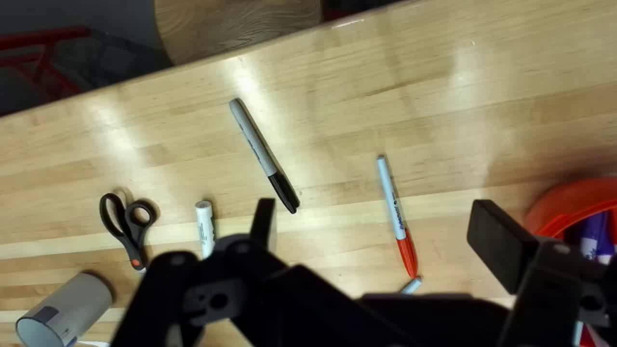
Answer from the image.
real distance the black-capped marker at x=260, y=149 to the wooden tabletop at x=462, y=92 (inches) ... 8
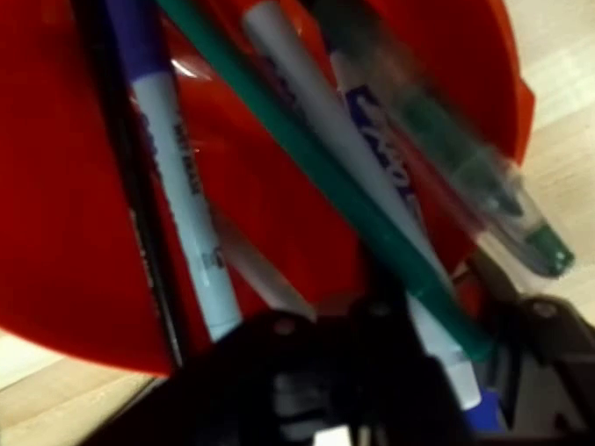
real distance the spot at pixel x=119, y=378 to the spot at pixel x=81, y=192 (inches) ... 6
